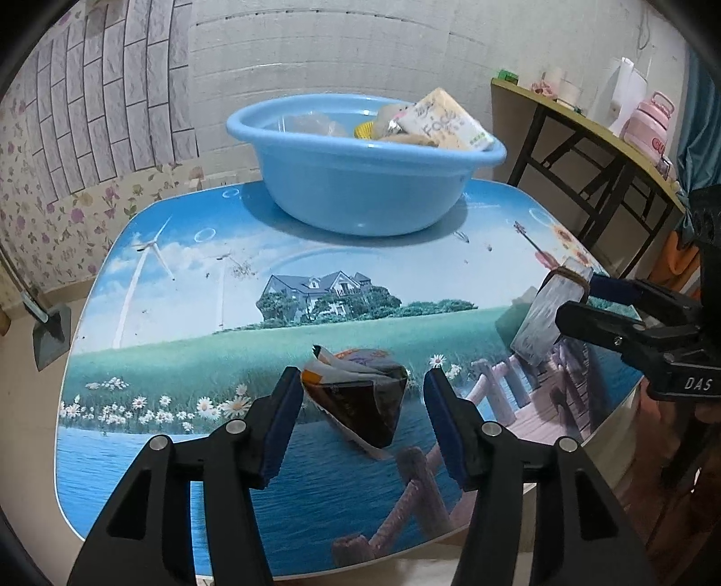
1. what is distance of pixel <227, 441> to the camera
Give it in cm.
about 6.6 centimetres
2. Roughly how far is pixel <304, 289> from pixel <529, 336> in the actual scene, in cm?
about 15.5 centimetres
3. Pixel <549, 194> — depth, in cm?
about 108.9 centimetres
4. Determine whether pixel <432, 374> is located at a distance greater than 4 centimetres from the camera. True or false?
true
